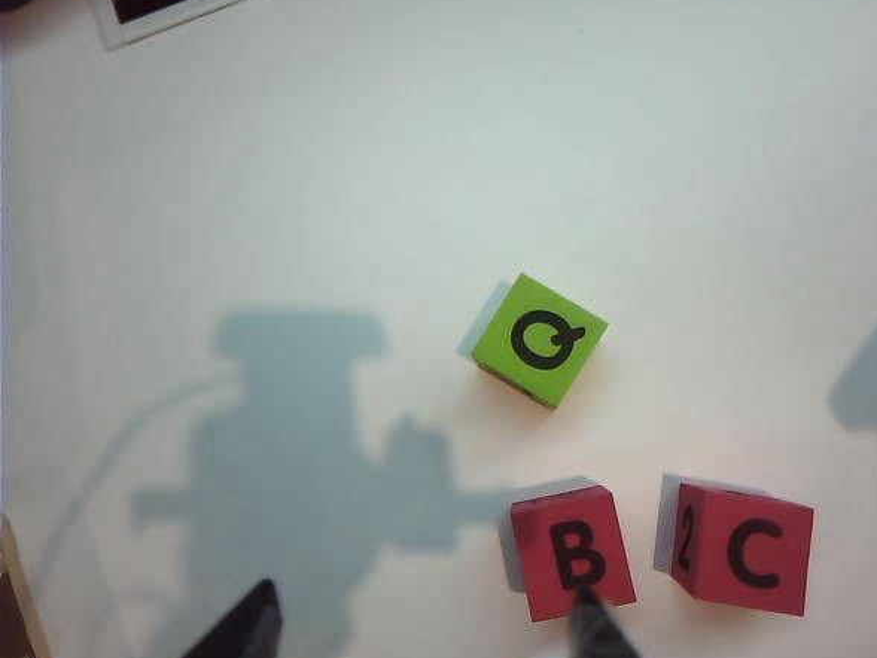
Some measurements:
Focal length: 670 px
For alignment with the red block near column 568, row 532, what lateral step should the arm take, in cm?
right: 4.5
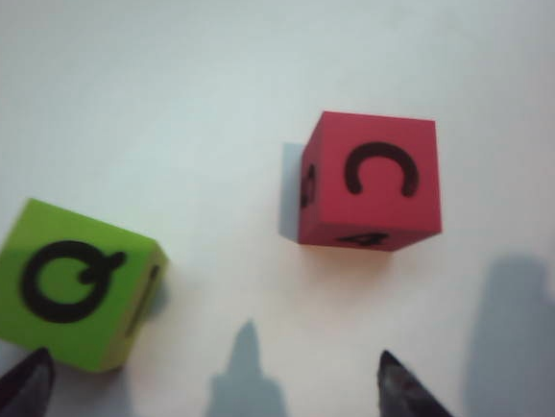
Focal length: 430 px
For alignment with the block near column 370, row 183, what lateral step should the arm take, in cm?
right: 5.6
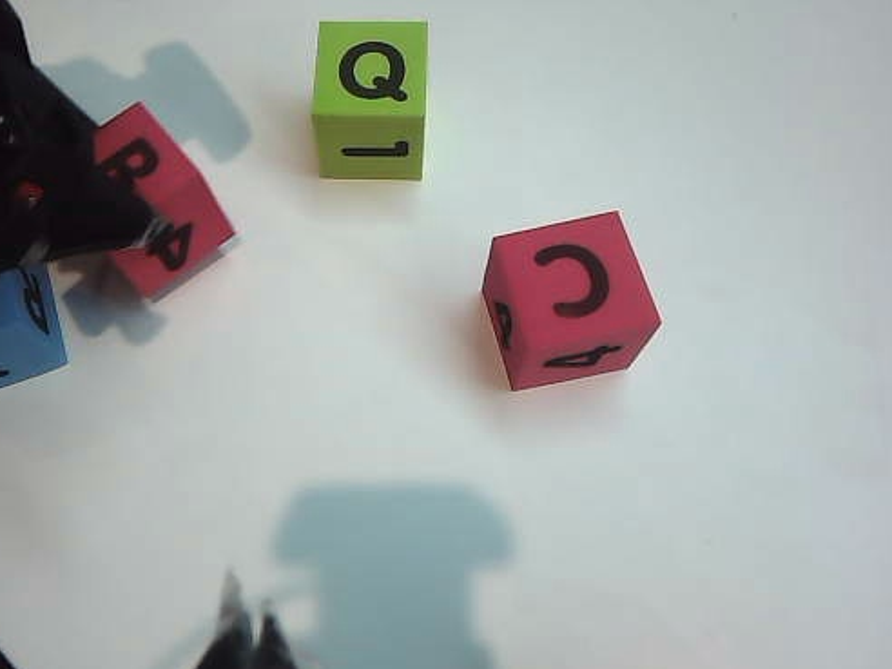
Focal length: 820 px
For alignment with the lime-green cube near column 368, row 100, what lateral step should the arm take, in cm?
right: 2.0
